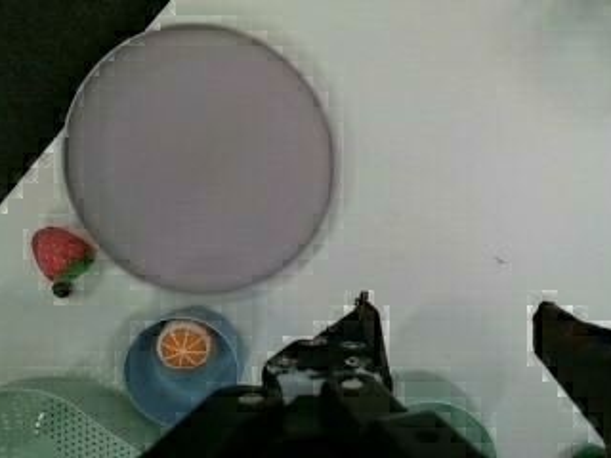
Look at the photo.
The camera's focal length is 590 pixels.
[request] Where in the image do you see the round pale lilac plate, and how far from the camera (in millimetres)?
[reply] (199, 159), 499 mm
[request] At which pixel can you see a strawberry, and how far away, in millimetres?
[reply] (60, 252), 491 mm
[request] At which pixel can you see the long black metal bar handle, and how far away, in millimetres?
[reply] I can't spot any long black metal bar handle.
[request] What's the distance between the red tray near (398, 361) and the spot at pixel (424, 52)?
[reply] I can't tell, because I don't see any red tray.
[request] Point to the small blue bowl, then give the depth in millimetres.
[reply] (165, 392), 494 mm
